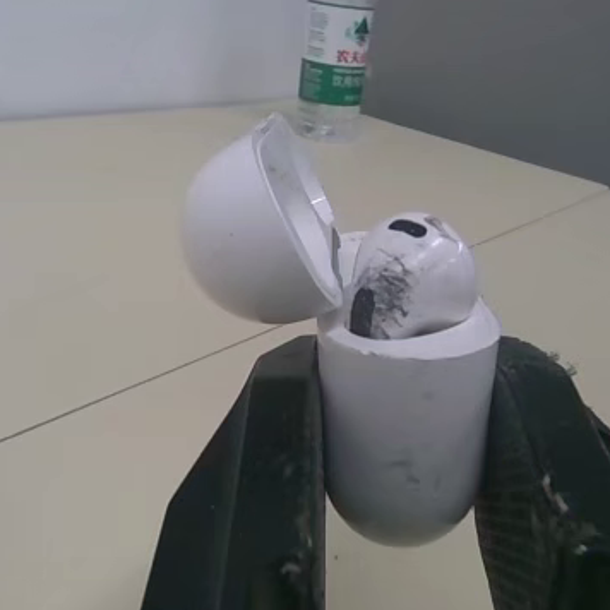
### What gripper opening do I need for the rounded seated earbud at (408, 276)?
That'd be about 1.3 centimetres.

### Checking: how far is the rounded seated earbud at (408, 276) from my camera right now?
About 6.9 centimetres.

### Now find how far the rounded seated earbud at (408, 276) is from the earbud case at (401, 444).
About 1.8 centimetres.

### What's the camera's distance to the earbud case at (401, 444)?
Close to 7.2 centimetres.

